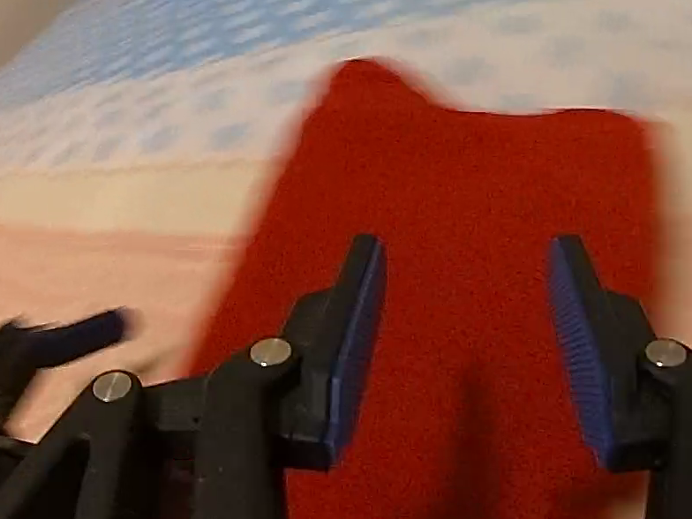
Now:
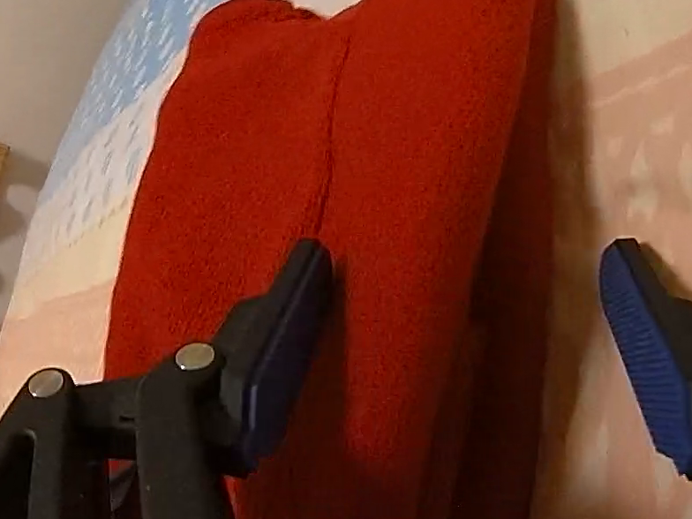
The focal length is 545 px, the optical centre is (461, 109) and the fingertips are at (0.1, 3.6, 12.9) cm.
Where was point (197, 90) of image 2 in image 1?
[342, 121]
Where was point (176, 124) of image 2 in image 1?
[316, 140]
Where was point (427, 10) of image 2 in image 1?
[596, 148]
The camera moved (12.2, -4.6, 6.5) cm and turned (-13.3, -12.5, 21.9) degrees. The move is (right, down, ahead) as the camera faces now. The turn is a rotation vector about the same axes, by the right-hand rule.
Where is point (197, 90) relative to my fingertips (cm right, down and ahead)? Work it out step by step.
Same point in image 1: (342, 121)
Lens distortion: too large to triangulate
Depth ~ 22.2 cm
Right of the camera ~ -11.7 cm
Down from the camera ~ -0.8 cm
From the fingertips = (right, down, depth) - fingertips = (-11.7, -0.8, 22.2) - (0.1, 3.6, 12.9) = (-11.8, -4.4, 9.3) cm
Between the fingers? no
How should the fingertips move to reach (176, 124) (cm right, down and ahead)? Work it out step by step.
Same point in image 1: (316, 140)
Lens distortion: too large to triangulate
Depth ~ 21.7 cm
Right of the camera ~ -12.6 cm
Down from the camera ~ 0.7 cm
From the fingertips = (right, down, depth) - fingertips = (-12.6, 0.7, 21.7) - (0.1, 3.6, 12.9) = (-12.7, -2.9, 8.8) cm
Between the fingers? no
